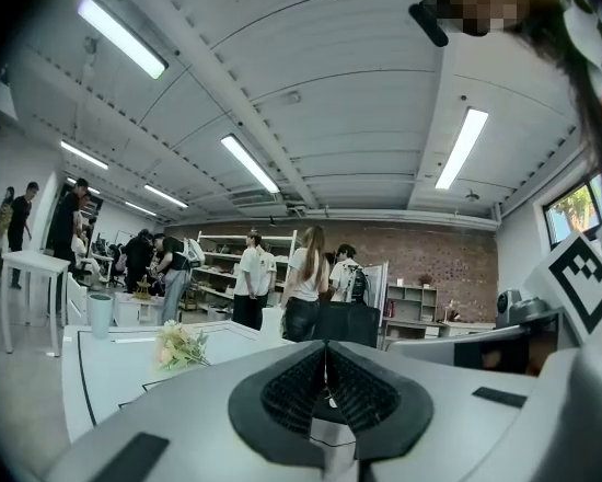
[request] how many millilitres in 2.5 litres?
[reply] 2.5 litres is 2500 millilitres.
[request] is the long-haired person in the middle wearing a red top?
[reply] No, the top is white.
[request] What distance separates the spot at pixel column 313, row 241 from the camera (m)?
[reply] 1.44 metres
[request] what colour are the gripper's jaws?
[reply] Black
[request] how far the flowers at column 178, row 346 from the spot at pixel column 252, row 248
Measure in m.
[reply] 2.03 metres
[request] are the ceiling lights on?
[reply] Yes, they're on.
[request] Estimate the distance from the camera to the flowers at column 178, row 346. Measure in m.
[reply] 0.34 metres
